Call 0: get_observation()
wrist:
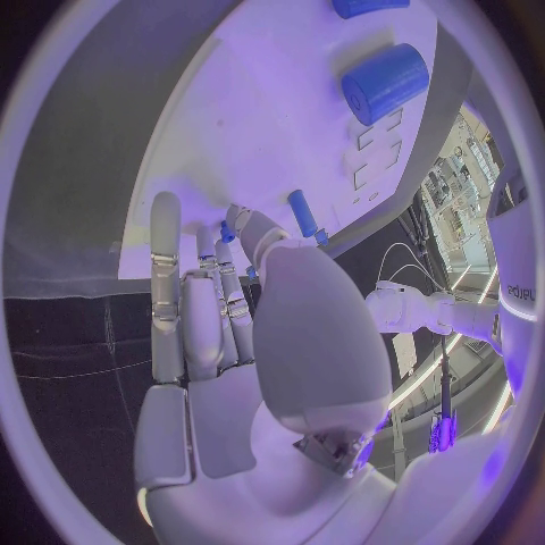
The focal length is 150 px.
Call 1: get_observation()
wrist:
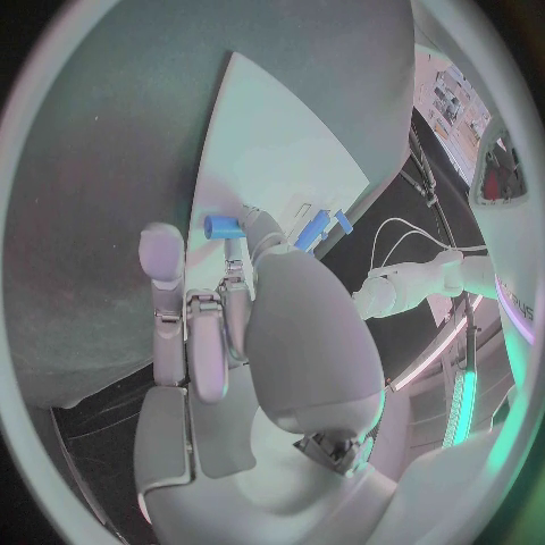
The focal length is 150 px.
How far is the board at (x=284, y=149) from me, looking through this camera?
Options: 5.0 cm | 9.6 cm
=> 9.6 cm
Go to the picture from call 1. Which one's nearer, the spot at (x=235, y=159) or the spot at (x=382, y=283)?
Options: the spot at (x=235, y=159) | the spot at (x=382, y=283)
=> the spot at (x=235, y=159)
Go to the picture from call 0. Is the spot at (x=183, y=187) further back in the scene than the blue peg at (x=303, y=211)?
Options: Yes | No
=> No
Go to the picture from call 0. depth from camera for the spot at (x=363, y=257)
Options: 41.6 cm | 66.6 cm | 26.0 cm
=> 66.6 cm
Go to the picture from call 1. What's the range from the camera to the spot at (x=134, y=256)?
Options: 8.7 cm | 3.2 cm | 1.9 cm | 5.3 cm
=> 8.7 cm
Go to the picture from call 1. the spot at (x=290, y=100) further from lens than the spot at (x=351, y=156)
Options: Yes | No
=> No
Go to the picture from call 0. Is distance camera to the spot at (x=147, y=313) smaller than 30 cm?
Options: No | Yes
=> No
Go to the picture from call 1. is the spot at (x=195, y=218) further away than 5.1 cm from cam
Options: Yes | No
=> Yes
